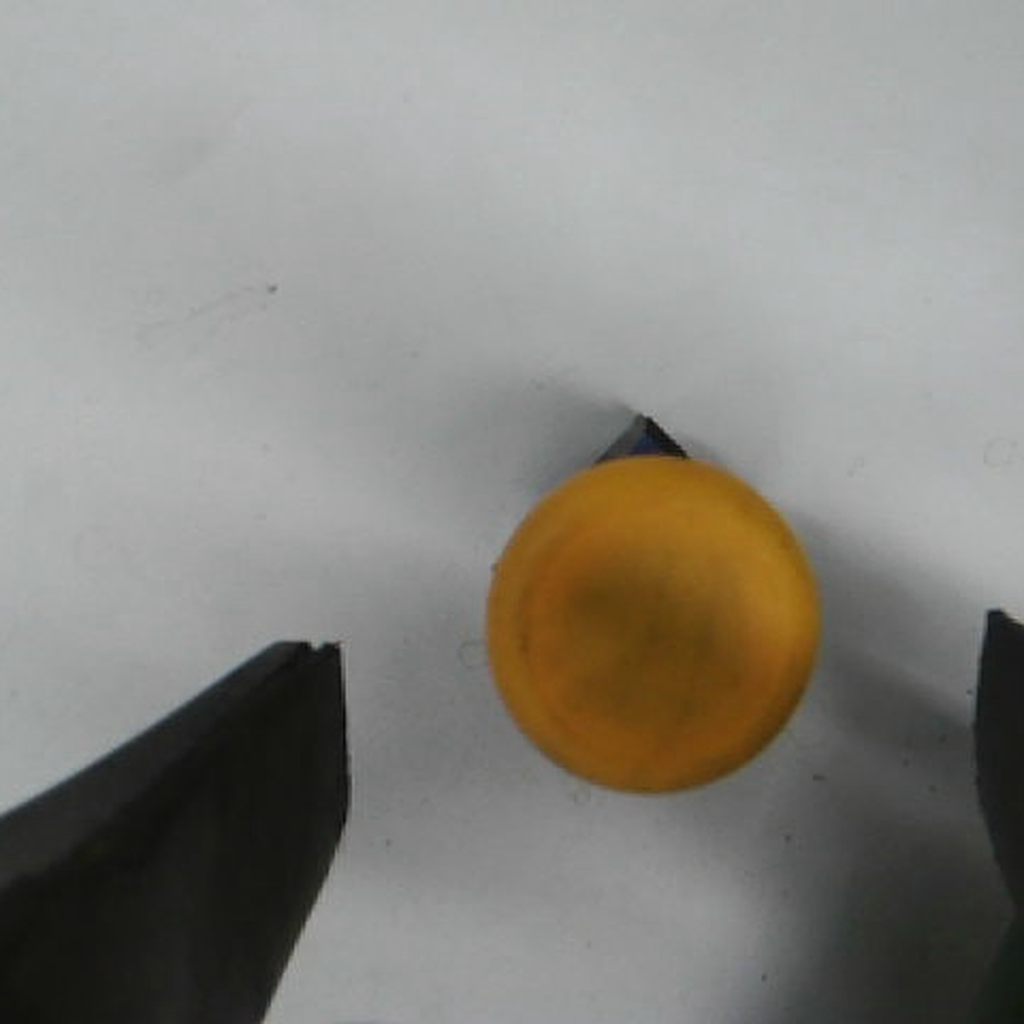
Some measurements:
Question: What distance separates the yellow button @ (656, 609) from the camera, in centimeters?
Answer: 11.9

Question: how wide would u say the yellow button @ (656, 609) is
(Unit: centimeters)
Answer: 3.8

